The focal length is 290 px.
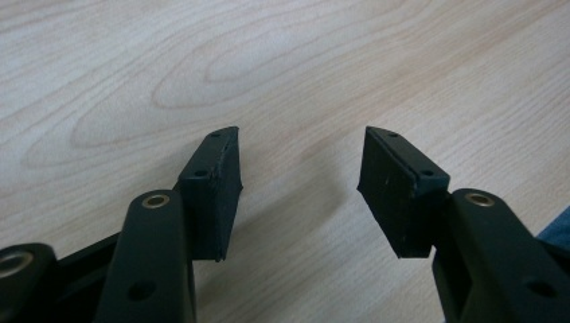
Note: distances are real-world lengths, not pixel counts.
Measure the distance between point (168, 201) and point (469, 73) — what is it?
147 millimetres

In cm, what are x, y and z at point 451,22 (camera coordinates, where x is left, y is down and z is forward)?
(-8.3, -6.9, 14.4)

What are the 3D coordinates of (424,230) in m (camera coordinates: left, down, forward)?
(-0.038, 0.019, 0.079)

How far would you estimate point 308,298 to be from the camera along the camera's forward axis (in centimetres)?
10.7

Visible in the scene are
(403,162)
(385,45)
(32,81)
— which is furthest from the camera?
(385,45)

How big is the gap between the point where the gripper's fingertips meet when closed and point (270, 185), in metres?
0.02

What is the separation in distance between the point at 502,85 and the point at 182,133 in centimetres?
15.3

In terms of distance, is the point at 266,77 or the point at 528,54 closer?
the point at 266,77

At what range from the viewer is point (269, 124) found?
11.6cm

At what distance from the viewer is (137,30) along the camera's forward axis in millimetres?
112

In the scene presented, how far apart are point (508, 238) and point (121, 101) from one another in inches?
4.80

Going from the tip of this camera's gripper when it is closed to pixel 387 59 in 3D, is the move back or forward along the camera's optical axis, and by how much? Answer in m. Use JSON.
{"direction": "forward", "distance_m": 0.025}

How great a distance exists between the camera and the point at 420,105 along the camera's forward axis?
0.13 m

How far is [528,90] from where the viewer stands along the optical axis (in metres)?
0.15

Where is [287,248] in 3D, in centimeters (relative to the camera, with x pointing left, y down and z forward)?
(-0.1, 3.2, 10.9)

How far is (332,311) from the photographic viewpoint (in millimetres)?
108

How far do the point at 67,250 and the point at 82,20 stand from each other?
0.273 ft

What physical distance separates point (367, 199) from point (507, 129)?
8.7 centimetres

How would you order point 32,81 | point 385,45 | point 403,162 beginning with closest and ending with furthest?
point 403,162 < point 32,81 < point 385,45

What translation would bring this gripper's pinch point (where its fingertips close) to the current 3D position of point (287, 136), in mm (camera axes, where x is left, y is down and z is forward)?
(4, -5, 9)

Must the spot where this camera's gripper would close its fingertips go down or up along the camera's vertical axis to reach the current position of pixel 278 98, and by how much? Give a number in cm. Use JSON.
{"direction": "up", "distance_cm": 2.1}

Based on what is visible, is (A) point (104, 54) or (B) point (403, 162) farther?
(A) point (104, 54)

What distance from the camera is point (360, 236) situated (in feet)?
0.38

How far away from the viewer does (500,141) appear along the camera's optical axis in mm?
137

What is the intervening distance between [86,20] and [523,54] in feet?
0.66

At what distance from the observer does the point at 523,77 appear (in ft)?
0.48

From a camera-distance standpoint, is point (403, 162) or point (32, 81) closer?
point (403, 162)
